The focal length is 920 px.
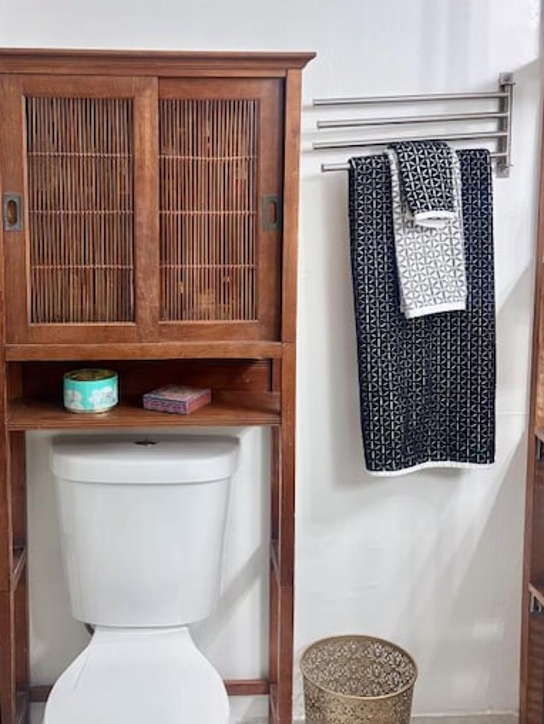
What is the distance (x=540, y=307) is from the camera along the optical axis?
215 centimetres

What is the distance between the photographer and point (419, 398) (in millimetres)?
2110

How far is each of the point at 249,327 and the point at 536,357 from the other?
72 cm

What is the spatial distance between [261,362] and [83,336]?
441 millimetres

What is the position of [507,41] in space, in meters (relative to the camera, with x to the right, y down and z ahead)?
(0.54, -0.73, 2.06)

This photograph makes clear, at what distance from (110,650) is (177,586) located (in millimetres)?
188

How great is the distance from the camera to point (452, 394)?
2.12m

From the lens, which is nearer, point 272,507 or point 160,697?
point 160,697

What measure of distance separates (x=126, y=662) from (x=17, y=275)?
2.69 ft

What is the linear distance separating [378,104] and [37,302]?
88 cm

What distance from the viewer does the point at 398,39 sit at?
203 cm

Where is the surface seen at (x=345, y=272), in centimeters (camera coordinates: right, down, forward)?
(17, -21, 213)

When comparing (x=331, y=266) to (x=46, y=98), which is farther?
(x=331, y=266)

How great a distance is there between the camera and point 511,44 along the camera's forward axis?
2059 millimetres

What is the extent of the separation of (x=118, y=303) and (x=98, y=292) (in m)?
0.05

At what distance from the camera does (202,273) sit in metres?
1.89

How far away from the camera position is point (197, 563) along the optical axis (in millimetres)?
2039

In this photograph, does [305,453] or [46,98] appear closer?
[46,98]

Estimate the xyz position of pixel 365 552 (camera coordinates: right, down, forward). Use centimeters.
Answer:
(22, 46, 228)

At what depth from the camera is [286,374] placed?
1.92 meters

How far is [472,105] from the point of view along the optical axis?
2.08 metres
